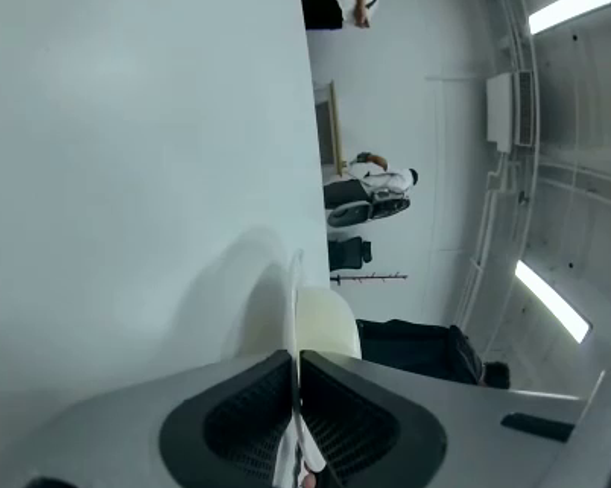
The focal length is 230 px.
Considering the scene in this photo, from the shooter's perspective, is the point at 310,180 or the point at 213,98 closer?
the point at 213,98

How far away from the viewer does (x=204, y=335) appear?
104 millimetres

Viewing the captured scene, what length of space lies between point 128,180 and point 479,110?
380.3 cm

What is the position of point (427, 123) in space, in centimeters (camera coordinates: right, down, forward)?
(163.5, -158.2, 265.9)

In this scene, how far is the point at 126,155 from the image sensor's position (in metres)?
0.06

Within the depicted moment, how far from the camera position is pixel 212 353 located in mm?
109

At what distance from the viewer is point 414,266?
345.6 centimetres

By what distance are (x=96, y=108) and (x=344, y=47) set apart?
11.454ft

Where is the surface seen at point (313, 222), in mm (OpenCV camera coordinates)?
(15, -37, 393)

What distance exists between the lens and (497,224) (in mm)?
2553

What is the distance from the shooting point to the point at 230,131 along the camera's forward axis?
13.1 centimetres

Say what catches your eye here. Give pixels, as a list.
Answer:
- plate (326, 327)

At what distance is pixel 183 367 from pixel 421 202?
11.493ft

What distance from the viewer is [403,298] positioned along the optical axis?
3.70 meters

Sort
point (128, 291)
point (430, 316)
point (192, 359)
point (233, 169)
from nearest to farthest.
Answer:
point (128, 291)
point (192, 359)
point (233, 169)
point (430, 316)

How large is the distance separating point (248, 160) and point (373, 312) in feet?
13.55

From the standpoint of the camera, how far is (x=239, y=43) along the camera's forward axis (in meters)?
0.14

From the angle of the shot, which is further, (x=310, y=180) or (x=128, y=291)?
(x=310, y=180)
